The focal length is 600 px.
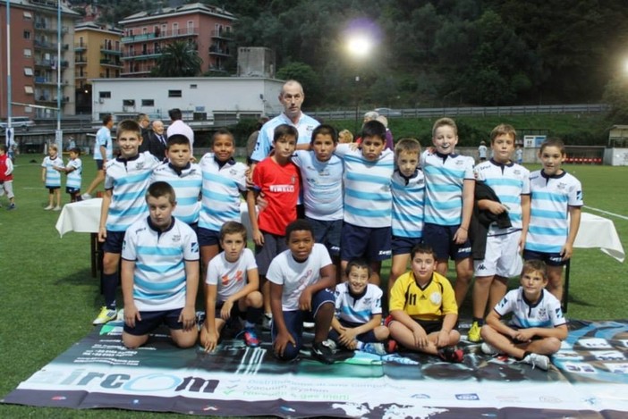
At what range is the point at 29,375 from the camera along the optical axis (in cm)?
412

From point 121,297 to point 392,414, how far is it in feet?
12.5

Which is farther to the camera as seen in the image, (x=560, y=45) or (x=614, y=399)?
(x=560, y=45)

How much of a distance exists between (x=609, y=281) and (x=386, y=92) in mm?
64333

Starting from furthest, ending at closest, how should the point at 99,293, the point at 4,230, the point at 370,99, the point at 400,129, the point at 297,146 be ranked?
the point at 370,99, the point at 400,129, the point at 4,230, the point at 99,293, the point at 297,146

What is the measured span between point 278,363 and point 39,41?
7587 centimetres

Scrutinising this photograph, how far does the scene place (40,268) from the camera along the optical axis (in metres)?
7.57

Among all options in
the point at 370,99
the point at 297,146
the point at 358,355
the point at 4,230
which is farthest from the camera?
the point at 370,99

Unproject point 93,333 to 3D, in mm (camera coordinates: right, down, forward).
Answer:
(-1863, 1051, 5031)

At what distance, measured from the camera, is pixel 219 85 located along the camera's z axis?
58344 millimetres

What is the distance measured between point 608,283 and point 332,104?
6476cm

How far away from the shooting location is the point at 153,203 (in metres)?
4.58

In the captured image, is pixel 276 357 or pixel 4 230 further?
pixel 4 230

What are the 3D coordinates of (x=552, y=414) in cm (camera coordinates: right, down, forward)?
(146, 126, 363)

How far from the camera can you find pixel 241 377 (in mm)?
4156

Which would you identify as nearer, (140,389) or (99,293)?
(140,389)

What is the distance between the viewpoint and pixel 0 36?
65250 millimetres

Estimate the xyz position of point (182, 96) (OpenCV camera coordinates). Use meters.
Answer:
(-13.13, -11.31, 59.25)

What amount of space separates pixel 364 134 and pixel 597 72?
239 feet

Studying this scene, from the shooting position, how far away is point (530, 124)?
54875mm

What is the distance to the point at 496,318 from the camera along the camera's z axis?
4.79m

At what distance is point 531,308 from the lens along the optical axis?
4711 mm

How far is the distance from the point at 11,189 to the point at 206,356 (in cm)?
1108
